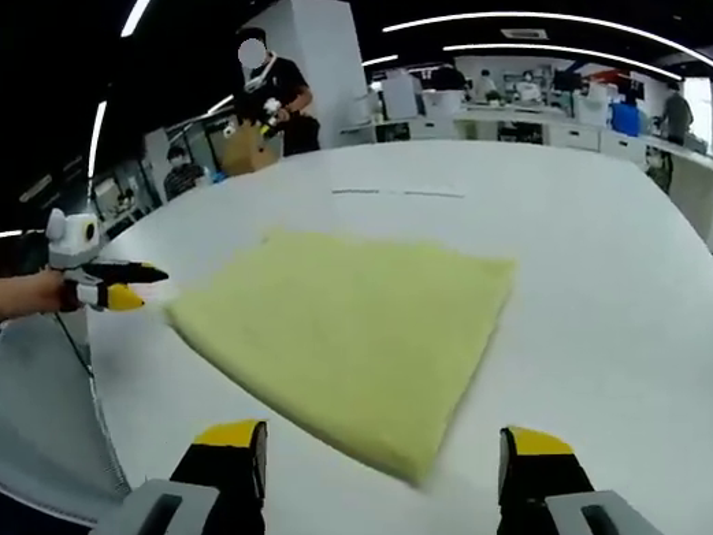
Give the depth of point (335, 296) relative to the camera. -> 0.284 meters
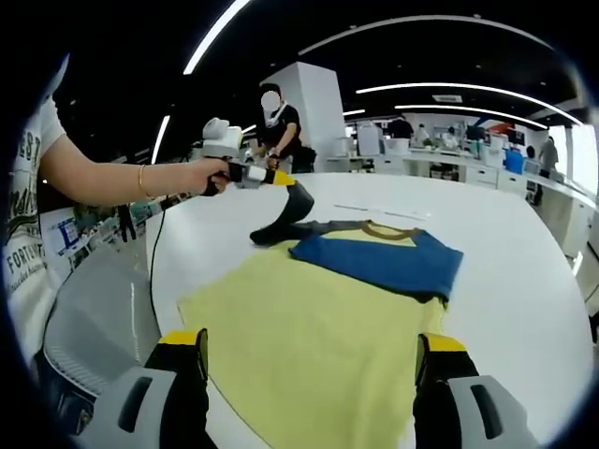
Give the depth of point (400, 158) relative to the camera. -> 2.052 meters
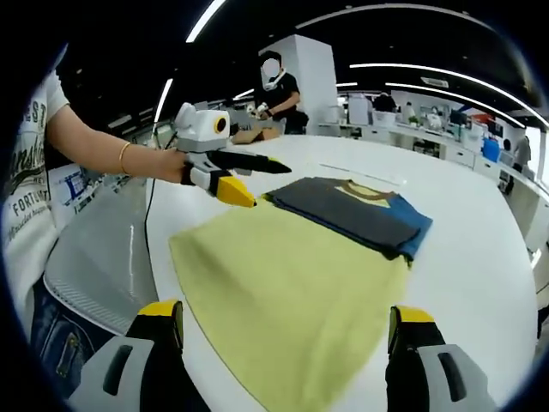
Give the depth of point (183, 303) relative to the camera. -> 0.198 meters
